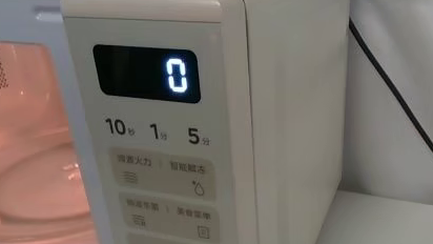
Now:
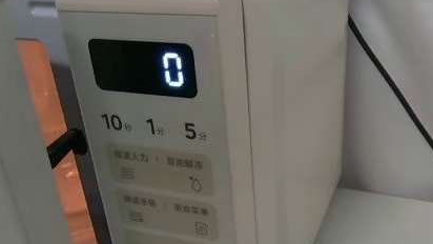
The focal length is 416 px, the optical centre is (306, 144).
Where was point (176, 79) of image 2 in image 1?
[179, 85]
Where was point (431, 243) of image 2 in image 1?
out of view
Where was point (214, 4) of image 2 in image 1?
[218, 11]
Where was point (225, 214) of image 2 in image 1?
[227, 217]
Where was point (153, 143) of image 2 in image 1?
[157, 148]
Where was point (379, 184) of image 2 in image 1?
[380, 187]
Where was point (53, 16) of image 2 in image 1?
[58, 21]
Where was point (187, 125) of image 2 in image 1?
[190, 130]
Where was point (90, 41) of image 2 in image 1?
[95, 47]
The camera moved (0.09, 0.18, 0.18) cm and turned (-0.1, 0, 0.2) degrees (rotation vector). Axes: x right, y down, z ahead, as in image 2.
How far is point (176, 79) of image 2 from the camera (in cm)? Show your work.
In image 1: (179, 85)
Lens distortion: small
Without the rotation = (179, 85) rotated by (0.1, 0, -0.2) degrees = (179, 85)
Parallax in y = 85 - 79 = 6 px, too small to triangulate
Depth by eye ~ 17.9 cm
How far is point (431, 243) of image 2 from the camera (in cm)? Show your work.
In image 1: out of view, so can't triangulate
Depth by eye ~ 41.5 cm
